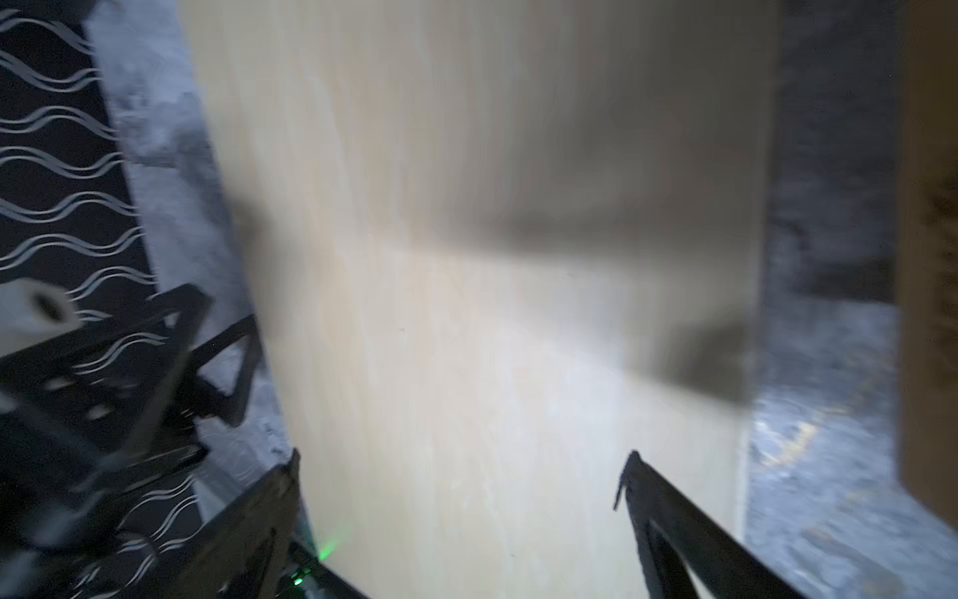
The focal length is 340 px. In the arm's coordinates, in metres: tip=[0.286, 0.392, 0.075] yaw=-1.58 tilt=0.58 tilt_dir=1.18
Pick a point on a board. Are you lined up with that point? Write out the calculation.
Board: pixel (494, 169)
Spot straight below the gripper: (542, 383)
Error right in the picture ≈ -0.026 m
Error up in the picture ≈ 0.085 m
Picture right, in the arm's axes = (cos(yaw), sin(yaw)) = (cos(-1.58), sin(-1.58)) = (-0.009, -1.000)
Picture up, in the arm's axes = (-sin(yaw), cos(yaw)) = (1.000, -0.009)
Move = error right × picture right + error up × picture up = -0.026 × (-0.009, -1.000) + 0.085 × (1.000, -0.009) = (0.085, 0.025) m
Target = tip + move = (0.286, 0.392) + (0.085, 0.025) = (0.371, 0.417) m
Length of the move = √(0.085² + 0.025²) = 0.089 m
Lined up (within 0.02 m)? 0.089 ≥ 0.02, so no
